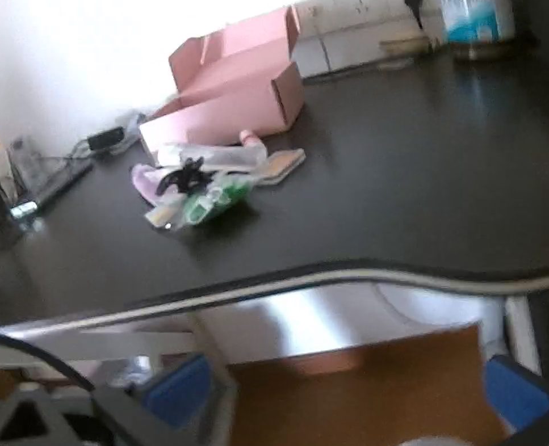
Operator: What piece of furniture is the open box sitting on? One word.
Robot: Desk
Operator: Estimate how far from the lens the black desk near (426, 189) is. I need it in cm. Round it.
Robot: Depth: 24 cm.
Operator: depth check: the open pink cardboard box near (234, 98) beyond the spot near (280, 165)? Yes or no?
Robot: yes
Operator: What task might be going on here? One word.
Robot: Packing
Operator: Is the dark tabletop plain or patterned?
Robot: The dark tabletop looks plain, with no obvious pattern.
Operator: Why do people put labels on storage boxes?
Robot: Labels let people know what is inside without opening each box.
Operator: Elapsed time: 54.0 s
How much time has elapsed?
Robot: 54.0 seconds
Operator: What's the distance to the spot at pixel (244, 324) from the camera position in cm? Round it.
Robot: The spot at pixel (244, 324) sits about 105 cm away.
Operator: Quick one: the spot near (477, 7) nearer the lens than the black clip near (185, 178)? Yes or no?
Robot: no
